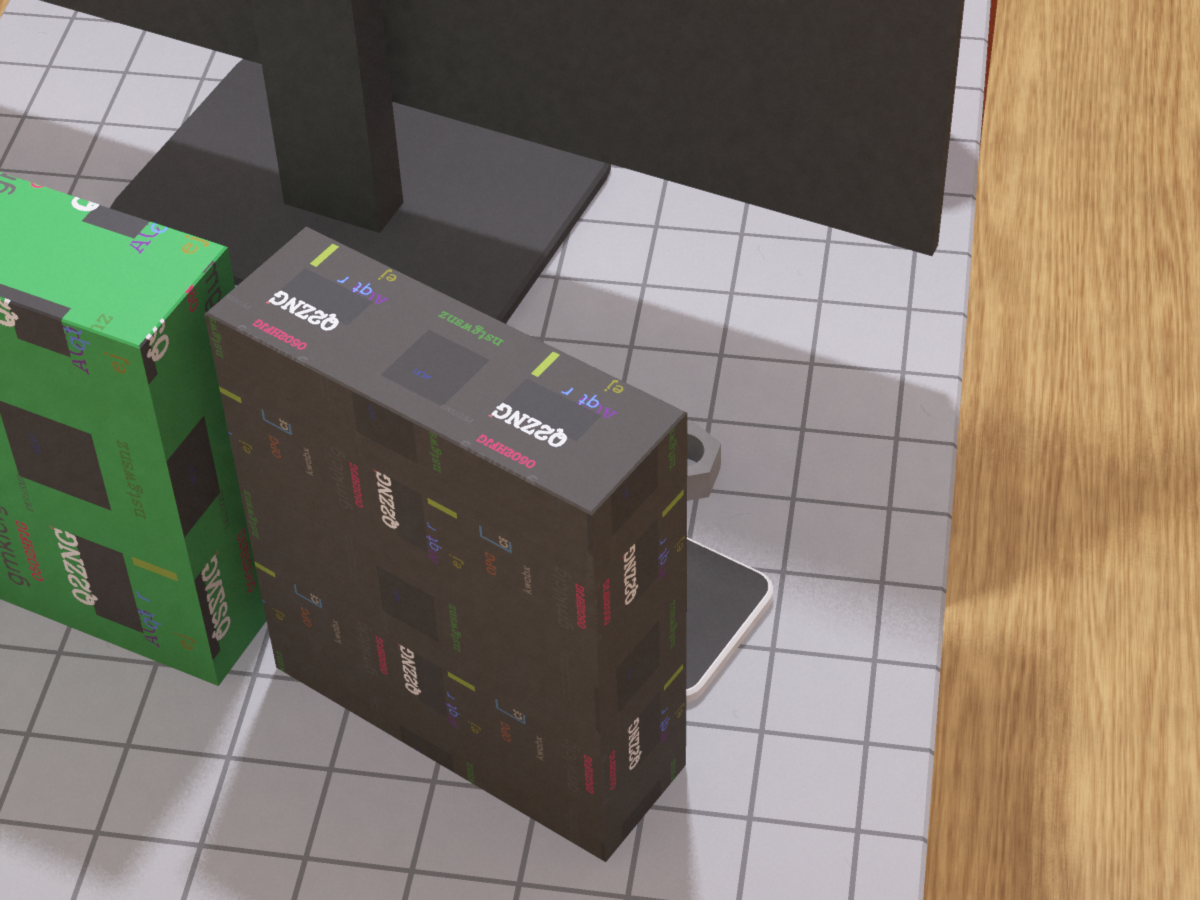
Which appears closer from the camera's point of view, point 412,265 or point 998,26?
point 412,265

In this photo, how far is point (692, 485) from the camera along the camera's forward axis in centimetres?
107.1

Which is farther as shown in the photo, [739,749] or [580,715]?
[739,749]

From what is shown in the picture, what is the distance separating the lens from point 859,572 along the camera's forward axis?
1.047 metres

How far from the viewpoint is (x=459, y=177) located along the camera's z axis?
1217mm

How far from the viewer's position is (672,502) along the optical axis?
84.9 cm

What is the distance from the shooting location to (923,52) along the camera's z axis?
999 mm

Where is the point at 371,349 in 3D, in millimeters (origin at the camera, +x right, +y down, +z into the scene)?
(-81, -36, 849)

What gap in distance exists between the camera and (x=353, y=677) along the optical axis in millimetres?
979

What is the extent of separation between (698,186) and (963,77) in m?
0.237

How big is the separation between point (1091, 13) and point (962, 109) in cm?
145.1

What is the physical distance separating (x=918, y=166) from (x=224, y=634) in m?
0.360

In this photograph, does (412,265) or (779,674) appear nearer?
(779,674)

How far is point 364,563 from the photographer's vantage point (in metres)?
0.912

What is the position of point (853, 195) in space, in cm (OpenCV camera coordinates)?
(11.4, -11.4, 107.1)

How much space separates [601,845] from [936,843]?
40.04 inches

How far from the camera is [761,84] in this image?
3.444 feet
